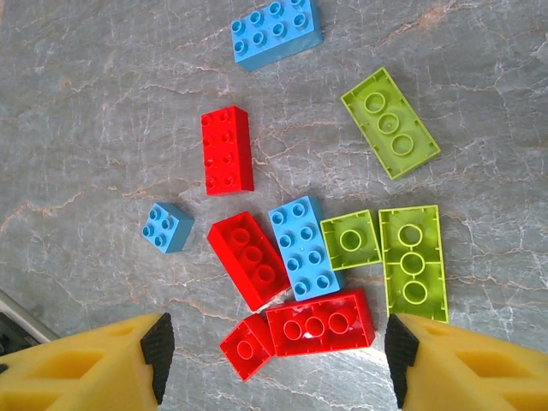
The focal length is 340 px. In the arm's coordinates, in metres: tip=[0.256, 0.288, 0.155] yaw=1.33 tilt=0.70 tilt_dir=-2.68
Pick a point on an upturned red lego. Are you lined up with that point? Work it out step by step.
Upturned red lego: at (319, 323)
Where the gripper would land if lowered vertically: (380, 268)
Gap right in the picture ≈ -0.036 m
Gap up in the picture ≈ -0.036 m
Picture right, in the arm's axes = (cos(yaw), sin(yaw)) = (cos(1.33), sin(1.33)) = (0.238, 0.971)
Picture up, in the arm's axes = (-sin(yaw), cos(yaw)) = (-0.971, 0.238)
Move = gap right * picture right + gap up * picture up = -0.036 * (0.238, 0.971) + (-0.036) * (-0.971, 0.238) = (0.026, -0.044) m
New position = tip + move = (0.256, 0.288) + (0.026, -0.044) = (0.282, 0.244) m
Length of the move = sqrt(0.026^2 + (-0.044)^2) = 0.051 m
Lined up (within 0.02 m)? 0.051 >= 0.02, so no
